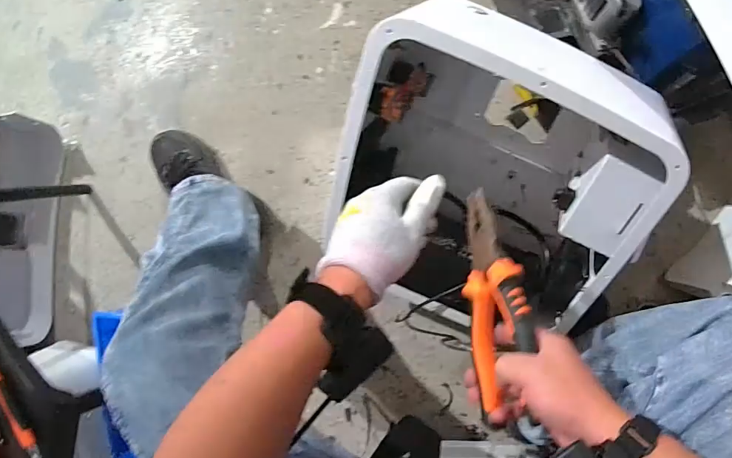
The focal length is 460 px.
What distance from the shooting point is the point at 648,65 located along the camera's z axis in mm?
507

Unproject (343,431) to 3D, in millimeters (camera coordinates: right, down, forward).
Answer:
(-56, 347, 748)

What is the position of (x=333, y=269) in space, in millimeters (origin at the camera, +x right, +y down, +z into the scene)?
(-26, 31, 349)

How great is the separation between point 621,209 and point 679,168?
8.8cm

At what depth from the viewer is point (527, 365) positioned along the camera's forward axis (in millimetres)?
296

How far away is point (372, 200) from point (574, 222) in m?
0.256

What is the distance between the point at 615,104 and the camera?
382 mm

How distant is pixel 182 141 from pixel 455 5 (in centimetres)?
50.5

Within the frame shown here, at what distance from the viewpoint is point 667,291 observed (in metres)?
0.685

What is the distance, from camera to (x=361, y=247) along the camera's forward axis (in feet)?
1.144

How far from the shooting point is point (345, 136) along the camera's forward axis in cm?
51.4

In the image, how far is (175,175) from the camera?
2.367 feet

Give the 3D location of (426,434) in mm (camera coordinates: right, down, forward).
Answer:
(54, 213, 440)

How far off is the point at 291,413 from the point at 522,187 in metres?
0.479

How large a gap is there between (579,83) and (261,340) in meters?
0.366

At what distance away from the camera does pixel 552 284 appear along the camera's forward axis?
0.628 meters

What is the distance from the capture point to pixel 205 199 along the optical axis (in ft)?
2.126
